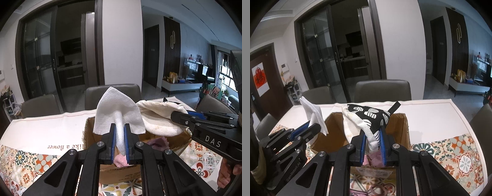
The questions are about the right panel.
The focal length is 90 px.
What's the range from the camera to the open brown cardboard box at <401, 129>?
26.3 cm
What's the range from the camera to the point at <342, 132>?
33.3 cm
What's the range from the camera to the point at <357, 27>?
236.5 cm
